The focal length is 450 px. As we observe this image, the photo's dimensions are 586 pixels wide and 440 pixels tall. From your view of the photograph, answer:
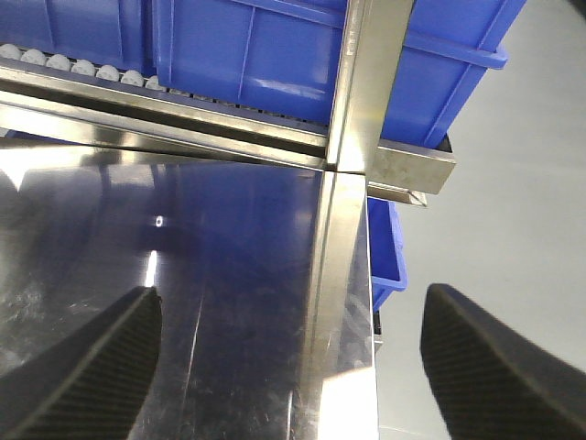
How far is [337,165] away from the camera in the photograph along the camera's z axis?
0.625 m

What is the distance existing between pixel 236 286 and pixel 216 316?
0.040m

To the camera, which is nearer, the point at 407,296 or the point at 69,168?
the point at 69,168

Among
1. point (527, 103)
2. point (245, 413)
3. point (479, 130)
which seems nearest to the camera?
point (245, 413)

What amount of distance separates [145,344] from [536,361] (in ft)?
0.258

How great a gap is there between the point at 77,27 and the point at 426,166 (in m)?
0.545

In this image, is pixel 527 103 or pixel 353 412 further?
pixel 527 103

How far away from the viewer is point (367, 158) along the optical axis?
0.613 metres

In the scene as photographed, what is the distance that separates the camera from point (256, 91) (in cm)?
66.8

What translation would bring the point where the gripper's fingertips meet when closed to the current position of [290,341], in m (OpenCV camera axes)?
(-0.002, 0.099, 0.312)

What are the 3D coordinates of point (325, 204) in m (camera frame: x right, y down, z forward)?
(0.042, -0.001, 0.573)

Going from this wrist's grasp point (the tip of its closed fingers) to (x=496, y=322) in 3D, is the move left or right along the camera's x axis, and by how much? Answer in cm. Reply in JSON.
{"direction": "right", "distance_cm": 5.3}

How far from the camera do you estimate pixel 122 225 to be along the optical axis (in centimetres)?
52.4

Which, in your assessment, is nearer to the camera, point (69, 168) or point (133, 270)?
point (133, 270)

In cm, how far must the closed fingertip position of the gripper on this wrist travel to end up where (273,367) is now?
31.6

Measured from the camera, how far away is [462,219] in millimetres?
1560

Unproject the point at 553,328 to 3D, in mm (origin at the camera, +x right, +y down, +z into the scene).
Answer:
(745, 352, 1313)

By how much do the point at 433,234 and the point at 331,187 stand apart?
3.304ft

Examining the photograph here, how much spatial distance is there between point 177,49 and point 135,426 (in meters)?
0.487

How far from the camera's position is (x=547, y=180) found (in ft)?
5.637

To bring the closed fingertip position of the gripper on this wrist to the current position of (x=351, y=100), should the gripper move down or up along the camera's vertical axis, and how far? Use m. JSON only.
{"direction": "up", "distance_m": 0.158}

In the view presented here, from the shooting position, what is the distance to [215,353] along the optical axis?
41.9 cm

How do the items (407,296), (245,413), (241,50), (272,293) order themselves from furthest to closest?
(407,296) → (241,50) → (272,293) → (245,413)

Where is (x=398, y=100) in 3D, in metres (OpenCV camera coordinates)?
(0.152, -0.150, 0.652)

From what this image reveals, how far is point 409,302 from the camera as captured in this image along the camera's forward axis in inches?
51.71

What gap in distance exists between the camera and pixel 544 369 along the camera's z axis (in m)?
0.081

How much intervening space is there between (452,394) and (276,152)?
55.4cm
